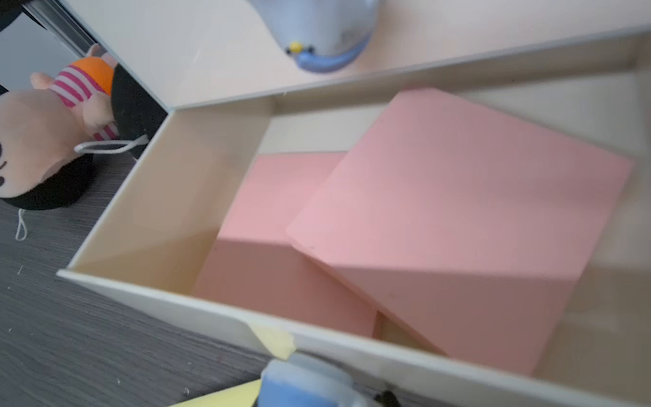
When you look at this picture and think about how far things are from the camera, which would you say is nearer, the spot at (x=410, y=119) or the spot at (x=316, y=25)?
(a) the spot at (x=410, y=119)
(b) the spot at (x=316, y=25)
(b)
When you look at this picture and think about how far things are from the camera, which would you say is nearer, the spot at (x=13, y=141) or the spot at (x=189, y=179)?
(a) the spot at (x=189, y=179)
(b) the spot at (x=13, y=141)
(a)
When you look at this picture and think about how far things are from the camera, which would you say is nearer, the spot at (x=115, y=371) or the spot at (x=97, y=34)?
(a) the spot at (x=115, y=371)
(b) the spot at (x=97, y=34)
(b)
